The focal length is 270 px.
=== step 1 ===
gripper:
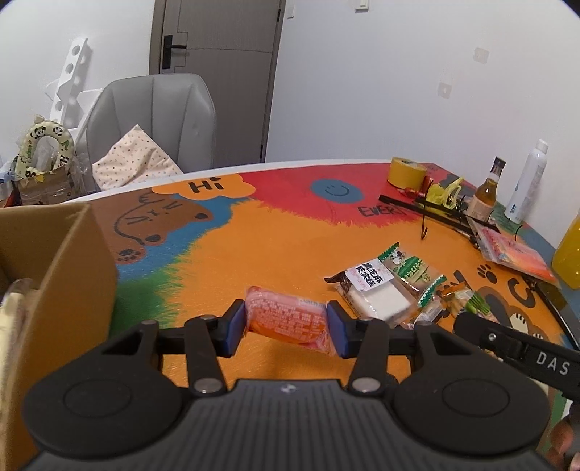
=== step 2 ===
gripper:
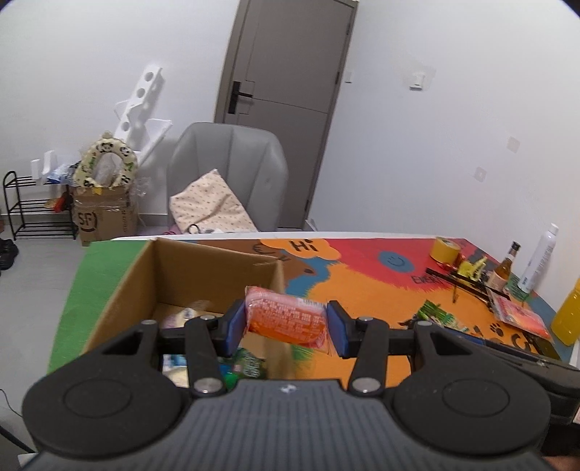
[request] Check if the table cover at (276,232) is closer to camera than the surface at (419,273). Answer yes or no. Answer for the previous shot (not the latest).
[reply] no
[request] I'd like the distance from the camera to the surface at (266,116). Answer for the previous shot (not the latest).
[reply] 1885 millimeters, roughly.
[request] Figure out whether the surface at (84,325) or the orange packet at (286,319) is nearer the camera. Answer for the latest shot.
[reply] Should be the orange packet at (286,319).
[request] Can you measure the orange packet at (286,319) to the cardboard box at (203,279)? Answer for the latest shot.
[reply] Somewhere around 207 millimeters.
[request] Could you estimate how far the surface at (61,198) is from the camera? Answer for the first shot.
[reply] I'd say 1148 millimeters.
